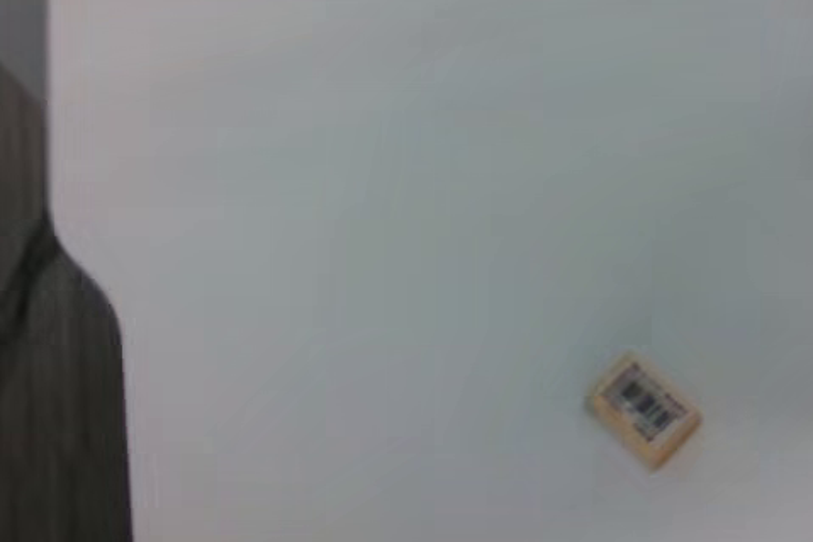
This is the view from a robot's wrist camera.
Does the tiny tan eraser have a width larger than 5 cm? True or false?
false
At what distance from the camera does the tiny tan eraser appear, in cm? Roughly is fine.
32 cm
